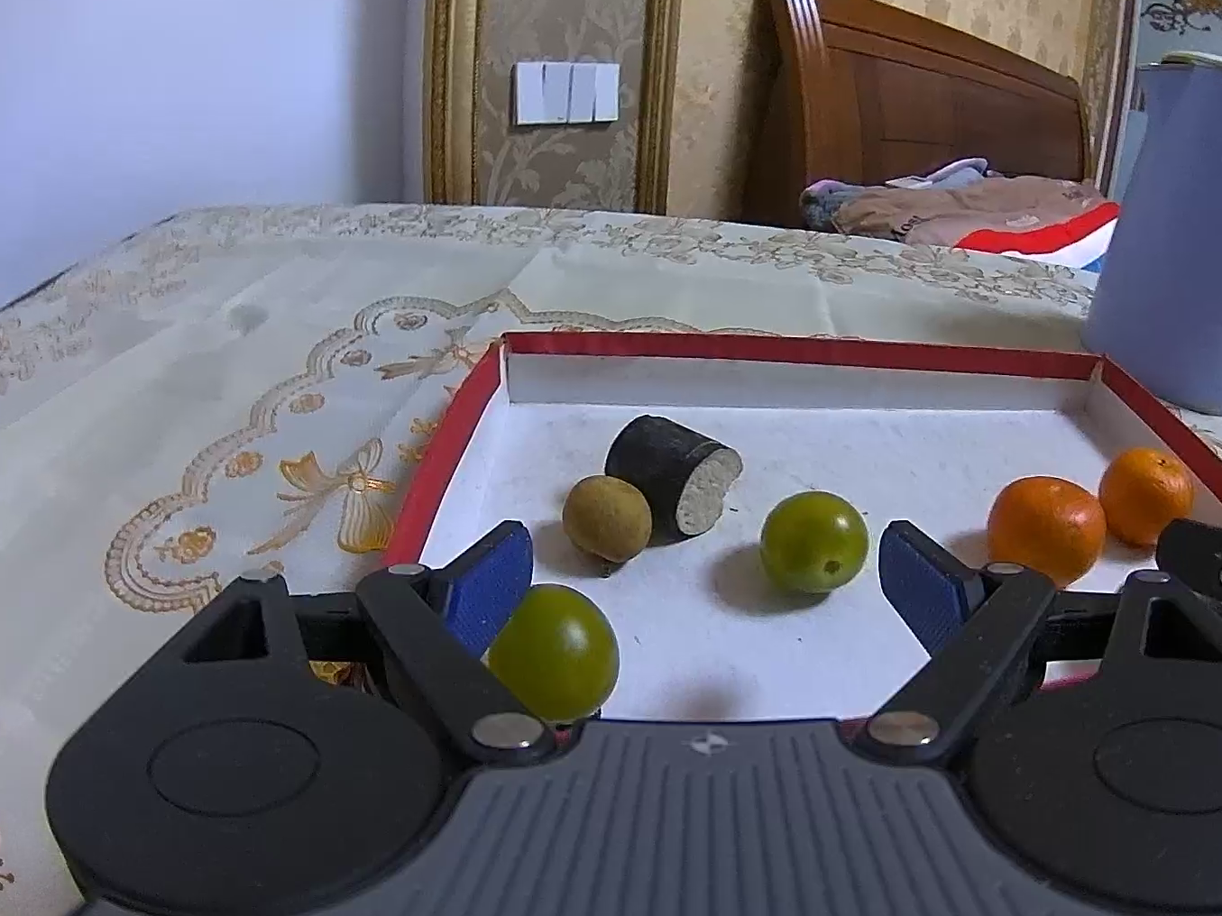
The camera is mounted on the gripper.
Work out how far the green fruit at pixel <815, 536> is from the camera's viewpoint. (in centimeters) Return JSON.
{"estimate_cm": 20}
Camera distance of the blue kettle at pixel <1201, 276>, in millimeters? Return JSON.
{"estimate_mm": 350}
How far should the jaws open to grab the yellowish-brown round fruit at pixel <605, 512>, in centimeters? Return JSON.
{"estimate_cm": 3}
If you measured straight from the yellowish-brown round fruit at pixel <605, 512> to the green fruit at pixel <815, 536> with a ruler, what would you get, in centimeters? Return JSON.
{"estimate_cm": 7}
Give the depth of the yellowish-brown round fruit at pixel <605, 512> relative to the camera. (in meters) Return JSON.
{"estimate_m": 0.21}
